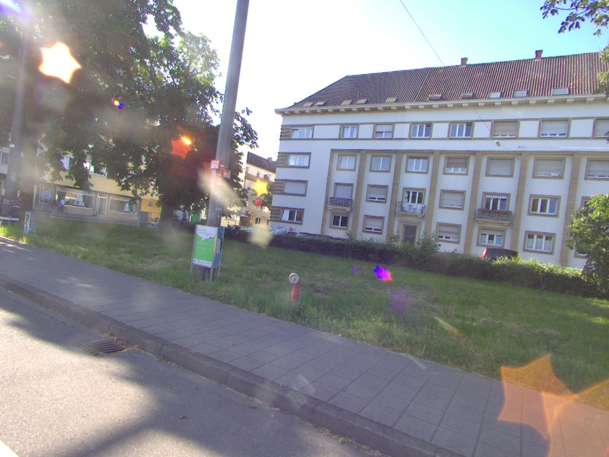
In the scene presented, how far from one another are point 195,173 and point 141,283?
52.9 ft

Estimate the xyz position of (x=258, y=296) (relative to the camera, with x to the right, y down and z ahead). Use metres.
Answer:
(-0.91, 1.28, 7.32)

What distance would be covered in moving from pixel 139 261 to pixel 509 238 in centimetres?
3233

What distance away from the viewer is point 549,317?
30.2ft

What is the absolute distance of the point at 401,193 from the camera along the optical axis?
38.1 m

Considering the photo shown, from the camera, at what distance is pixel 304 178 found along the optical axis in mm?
43042

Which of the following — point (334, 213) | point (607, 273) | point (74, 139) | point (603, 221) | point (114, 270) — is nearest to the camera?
point (114, 270)

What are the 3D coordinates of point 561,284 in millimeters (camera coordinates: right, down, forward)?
(11997, 2503, 17419)

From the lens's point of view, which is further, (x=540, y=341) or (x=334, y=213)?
(x=334, y=213)

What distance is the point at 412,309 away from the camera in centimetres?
793

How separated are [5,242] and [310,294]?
9.27 meters

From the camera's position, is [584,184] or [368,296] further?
[584,184]

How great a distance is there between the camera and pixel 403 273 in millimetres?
16948

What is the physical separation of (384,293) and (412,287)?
2.19 m

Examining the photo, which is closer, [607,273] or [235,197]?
[607,273]

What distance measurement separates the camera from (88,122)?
59.7ft

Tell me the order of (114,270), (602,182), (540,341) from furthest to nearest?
(602,182), (114,270), (540,341)

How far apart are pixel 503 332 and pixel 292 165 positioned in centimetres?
3918

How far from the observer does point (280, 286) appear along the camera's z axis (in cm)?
916

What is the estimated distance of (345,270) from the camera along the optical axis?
14.9 m

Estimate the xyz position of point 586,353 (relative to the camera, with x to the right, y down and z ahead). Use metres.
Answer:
(4.40, 1.89, 5.81)

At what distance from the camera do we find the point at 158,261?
10541 mm

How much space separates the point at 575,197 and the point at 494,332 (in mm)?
30983
